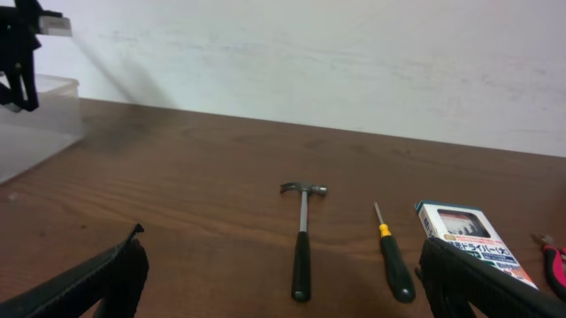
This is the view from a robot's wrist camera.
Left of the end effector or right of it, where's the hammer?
right
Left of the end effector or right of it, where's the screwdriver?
right
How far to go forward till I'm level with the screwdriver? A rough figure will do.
~13 cm
